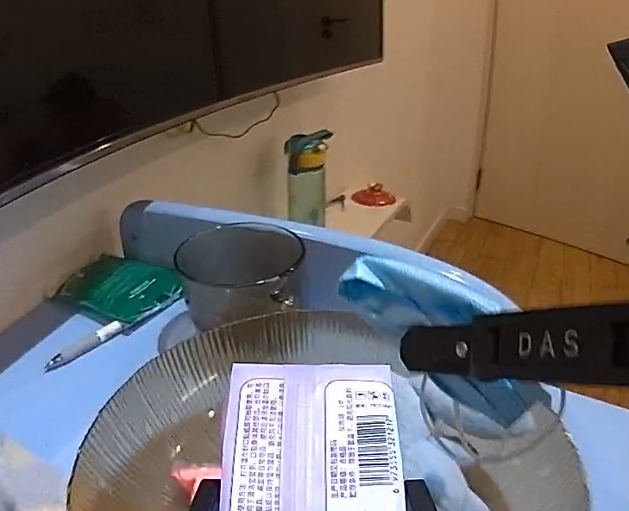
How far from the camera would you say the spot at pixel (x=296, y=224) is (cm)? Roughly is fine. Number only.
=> 47
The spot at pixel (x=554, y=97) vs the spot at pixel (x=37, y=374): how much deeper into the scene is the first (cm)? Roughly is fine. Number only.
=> 169
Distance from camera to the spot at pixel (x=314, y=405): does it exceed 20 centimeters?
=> no
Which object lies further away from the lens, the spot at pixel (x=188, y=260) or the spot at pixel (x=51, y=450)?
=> spot at pixel (x=188, y=260)
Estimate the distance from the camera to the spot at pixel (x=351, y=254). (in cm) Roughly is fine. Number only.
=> 45
